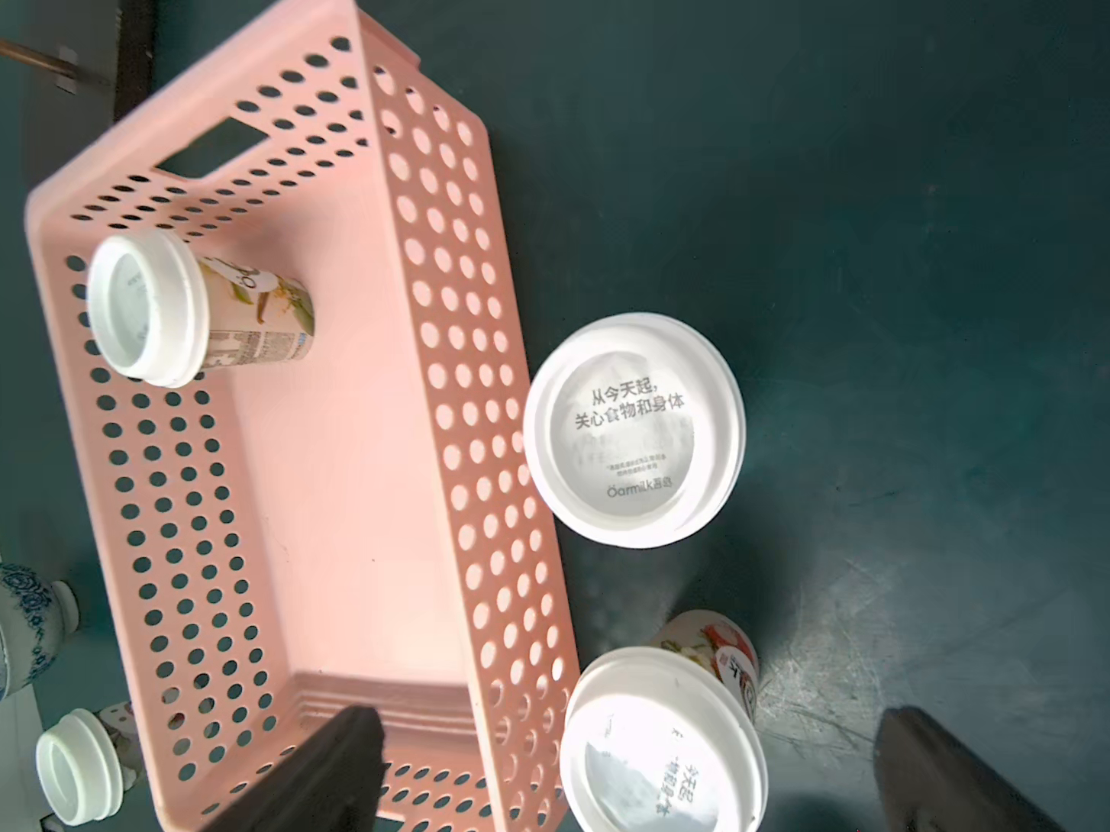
Using the yogurt cup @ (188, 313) as the anchor, say whether the blue-and-white bowl @ (11, 612) is right or left of it in the image.
A. left
B. right
A
Would moving the lid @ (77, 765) left or right bring it to the horizontal centre of the image?
A. right
B. left
A
On screen, must the lid move down or up to reach the yogurt cup?
A. down
B. up
B
